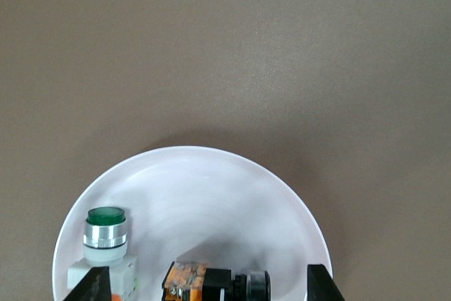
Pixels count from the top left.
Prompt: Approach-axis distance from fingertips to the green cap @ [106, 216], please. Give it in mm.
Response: 50

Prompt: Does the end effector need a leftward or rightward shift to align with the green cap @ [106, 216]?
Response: left

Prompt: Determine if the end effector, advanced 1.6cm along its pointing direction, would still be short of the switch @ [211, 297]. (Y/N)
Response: Y

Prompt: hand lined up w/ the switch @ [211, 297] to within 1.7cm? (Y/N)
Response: N

